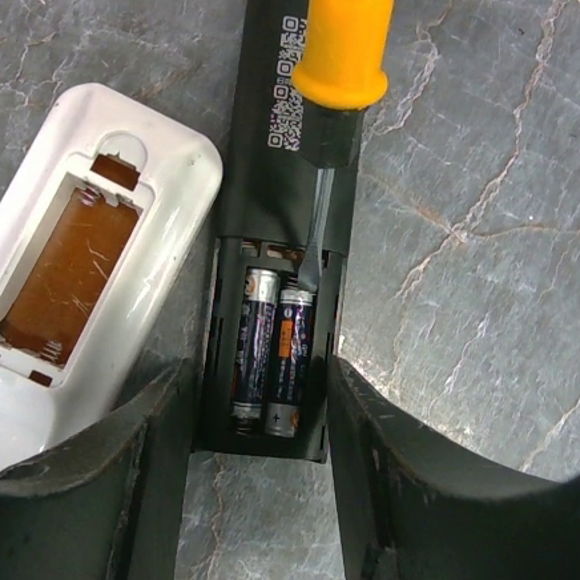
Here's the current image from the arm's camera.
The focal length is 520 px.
If the black remote located at (280, 133) tows the white remote located at (47, 293) behind it, which way is the pair heading in the image, left or right?

right

If the white remote located at (47, 293) is dragged toward the black remote located at (280, 133), which side of the white remote located at (47, 293) trails, left or right?

left

